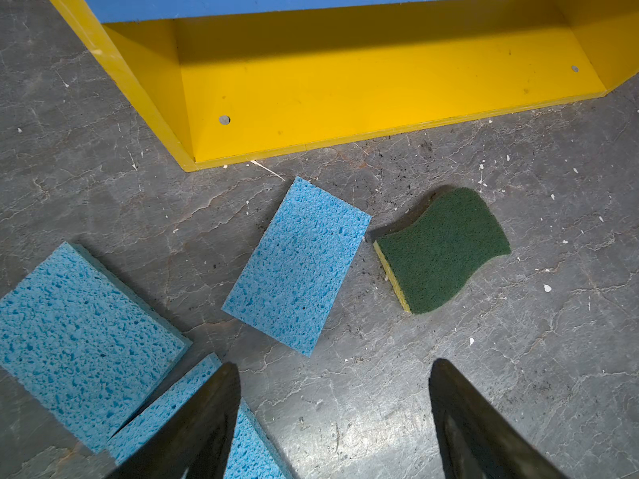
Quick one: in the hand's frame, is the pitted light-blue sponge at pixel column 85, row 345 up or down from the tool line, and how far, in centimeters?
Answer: down: 6.3 cm
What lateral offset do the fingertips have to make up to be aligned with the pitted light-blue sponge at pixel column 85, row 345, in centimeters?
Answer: left: 17.4 cm
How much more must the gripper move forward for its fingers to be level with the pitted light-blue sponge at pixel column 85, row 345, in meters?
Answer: 0.070 m
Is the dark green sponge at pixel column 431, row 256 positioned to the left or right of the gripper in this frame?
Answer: right
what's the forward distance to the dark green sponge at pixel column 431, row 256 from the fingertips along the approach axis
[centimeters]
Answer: 13.1 cm
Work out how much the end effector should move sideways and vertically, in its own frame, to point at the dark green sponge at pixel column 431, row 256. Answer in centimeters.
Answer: right: 8.1 cm, down: 3.4 cm
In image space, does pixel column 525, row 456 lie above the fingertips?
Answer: no
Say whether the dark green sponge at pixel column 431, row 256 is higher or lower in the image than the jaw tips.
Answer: higher
